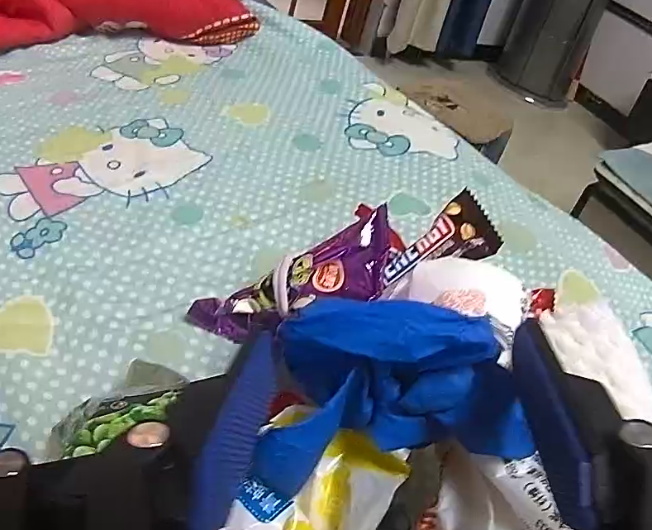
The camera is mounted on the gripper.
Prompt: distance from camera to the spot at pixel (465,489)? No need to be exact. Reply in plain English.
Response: 12 centimeters or so.

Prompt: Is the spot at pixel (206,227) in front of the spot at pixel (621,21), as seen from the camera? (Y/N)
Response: Y

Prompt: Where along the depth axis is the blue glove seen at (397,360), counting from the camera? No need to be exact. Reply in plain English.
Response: It's about 11 centimeters away.

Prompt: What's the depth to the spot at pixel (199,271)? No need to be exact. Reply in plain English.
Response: Around 23 centimeters.

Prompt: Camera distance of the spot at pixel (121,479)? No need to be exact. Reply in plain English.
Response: Looks like 7 centimeters.

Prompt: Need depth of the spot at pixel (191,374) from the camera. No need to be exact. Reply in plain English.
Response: It's 19 centimeters away.

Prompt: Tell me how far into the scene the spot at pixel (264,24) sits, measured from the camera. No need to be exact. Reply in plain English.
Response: 45 centimeters, roughly.

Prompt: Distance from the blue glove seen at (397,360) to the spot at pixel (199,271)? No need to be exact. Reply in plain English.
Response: Somewhere around 14 centimeters.

